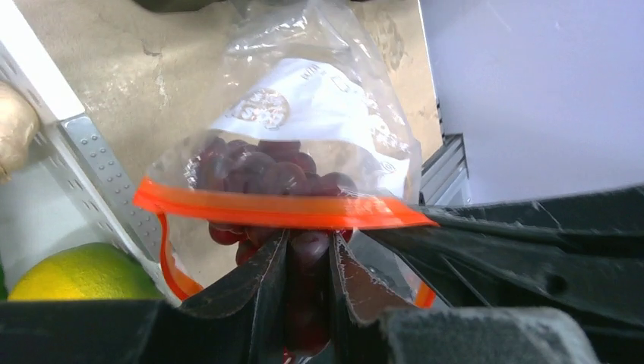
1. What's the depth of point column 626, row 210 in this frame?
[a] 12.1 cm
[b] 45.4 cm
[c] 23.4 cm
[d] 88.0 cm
a
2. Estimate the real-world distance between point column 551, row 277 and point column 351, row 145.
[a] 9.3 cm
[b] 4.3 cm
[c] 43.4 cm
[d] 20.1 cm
a
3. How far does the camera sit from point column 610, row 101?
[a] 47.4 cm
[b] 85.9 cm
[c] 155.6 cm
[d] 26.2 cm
a
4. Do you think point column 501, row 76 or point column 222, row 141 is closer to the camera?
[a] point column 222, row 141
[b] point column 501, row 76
a
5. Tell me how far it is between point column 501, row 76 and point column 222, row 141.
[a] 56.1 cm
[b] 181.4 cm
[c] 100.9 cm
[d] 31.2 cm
a
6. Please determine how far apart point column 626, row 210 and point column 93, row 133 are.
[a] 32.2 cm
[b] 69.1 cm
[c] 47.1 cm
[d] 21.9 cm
d
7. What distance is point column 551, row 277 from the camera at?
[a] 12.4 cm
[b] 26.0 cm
a
